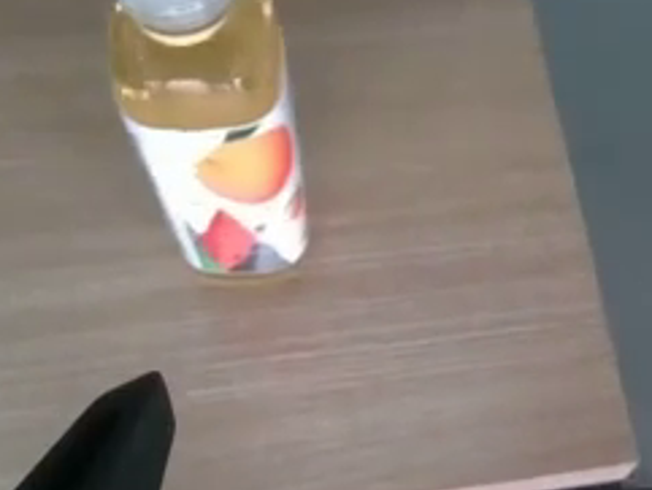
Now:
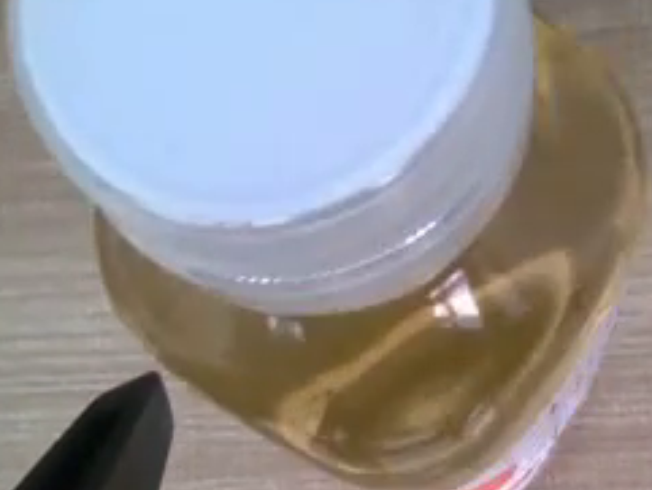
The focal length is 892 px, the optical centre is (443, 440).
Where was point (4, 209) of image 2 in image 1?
out of view
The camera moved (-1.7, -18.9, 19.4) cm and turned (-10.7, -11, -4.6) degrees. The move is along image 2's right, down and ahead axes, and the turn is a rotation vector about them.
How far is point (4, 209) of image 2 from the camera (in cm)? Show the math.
Same point in image 1: out of view, so can't triangulate
Depth ≈ 26.2 cm
